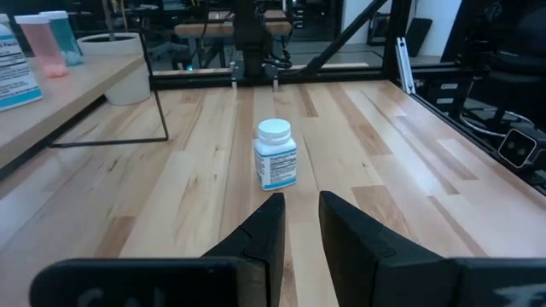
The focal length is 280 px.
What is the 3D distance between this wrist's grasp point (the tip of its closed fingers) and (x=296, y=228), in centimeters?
20.9

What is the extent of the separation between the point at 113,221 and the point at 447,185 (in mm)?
423

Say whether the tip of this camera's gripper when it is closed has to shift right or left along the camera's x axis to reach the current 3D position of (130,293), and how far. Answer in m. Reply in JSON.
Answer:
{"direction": "left", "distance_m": 0.029}

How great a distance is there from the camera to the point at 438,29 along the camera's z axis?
2984 mm

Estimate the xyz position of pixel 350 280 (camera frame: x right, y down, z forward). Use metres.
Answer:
(0.020, 0.033, 0.073)

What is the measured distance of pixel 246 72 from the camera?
720 mm

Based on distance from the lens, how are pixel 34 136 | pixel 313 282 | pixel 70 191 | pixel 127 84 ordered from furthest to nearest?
pixel 127 84, pixel 70 191, pixel 313 282, pixel 34 136

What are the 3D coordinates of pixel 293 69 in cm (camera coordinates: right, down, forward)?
(5.1, -24.1, 76.5)

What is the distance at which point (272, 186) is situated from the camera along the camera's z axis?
1.183ft

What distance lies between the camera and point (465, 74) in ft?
2.488

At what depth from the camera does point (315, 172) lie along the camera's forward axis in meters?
0.396

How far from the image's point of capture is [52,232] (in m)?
0.311

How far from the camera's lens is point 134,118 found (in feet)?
1.868

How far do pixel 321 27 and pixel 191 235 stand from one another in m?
3.649

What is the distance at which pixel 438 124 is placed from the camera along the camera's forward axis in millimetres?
511

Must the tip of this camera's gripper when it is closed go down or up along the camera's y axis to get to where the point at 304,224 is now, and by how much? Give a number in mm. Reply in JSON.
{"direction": "down", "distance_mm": 58}

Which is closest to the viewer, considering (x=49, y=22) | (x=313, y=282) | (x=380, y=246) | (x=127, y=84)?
(x=380, y=246)

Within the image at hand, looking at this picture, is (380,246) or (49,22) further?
(49,22)

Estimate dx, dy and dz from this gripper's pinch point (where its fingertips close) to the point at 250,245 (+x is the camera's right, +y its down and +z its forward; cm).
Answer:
(-1.6, 0.2, -4.5)

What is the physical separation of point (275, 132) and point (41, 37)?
0.288 meters

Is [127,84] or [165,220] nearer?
[165,220]

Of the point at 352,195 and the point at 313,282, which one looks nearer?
the point at 313,282

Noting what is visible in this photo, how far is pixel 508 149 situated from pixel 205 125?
1.614ft

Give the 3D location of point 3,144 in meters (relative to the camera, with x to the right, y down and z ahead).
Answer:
(-0.179, -0.008, 0.180)

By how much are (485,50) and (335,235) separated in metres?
0.913

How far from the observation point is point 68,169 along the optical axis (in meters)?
0.418

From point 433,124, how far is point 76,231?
1.898ft
